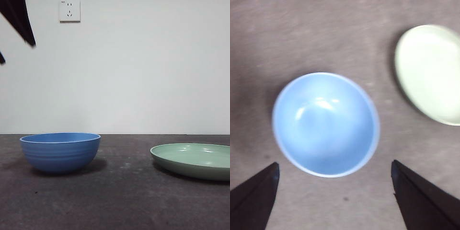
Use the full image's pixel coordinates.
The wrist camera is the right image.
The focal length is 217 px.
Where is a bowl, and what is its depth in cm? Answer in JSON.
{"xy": [326, 124], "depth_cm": 31.8}
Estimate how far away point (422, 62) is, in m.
0.415
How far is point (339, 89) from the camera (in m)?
0.311
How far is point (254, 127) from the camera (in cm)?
30.1
